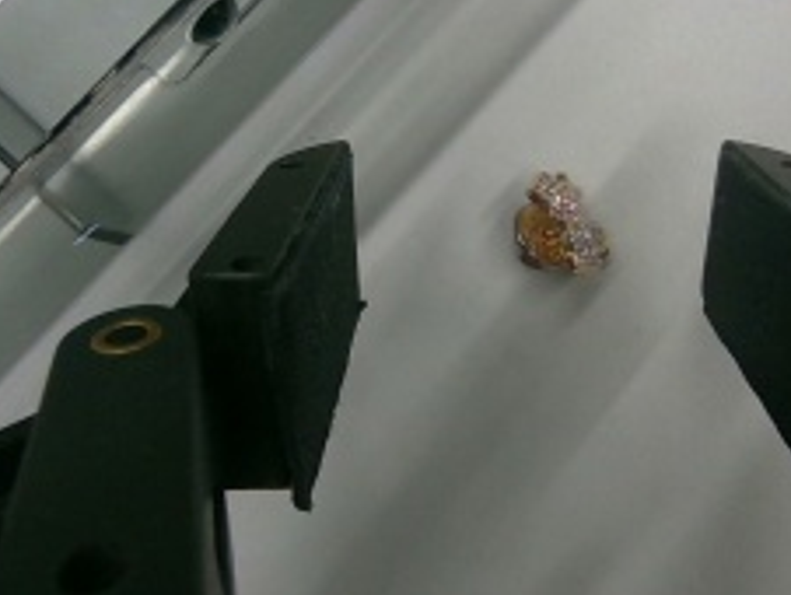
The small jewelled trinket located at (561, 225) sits 0.12 metres from the camera.
